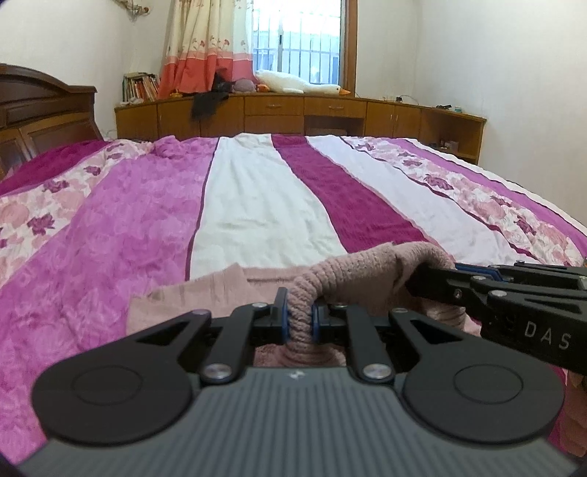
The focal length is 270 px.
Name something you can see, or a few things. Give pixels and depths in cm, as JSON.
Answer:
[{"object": "bed cover", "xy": [257, 206], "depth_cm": 63.9}, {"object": "plush goose", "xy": [297, 84], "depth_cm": 236.3}, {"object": "dusty-pink knitted sweater", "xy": [206, 294], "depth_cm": 36.8}, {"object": "low wooden cabinet", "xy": [294, 114], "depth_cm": 229.0}]

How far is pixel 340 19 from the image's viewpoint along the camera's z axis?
2.44m

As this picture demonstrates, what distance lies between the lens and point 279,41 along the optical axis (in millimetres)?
2466

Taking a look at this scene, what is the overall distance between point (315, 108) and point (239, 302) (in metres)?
2.30

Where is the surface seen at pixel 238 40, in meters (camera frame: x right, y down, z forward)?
(-0.576, -1.789, 2.139)

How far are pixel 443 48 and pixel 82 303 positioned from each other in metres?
3.24

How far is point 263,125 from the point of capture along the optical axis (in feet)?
7.40

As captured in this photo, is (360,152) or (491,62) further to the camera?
(491,62)

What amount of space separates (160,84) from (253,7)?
128.7 centimetres

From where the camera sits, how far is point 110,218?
51.3cm

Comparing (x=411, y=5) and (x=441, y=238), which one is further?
(x=411, y=5)

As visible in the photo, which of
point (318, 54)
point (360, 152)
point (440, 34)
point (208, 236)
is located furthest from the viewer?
point (318, 54)

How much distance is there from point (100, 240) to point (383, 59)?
318.8 cm

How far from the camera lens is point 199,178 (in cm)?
81.5

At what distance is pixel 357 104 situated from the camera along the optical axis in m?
2.38

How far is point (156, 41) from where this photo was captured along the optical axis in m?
1.97

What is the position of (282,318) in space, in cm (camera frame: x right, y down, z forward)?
(-0.6, 3.6, 10.2)

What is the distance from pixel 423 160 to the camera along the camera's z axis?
1.12 m
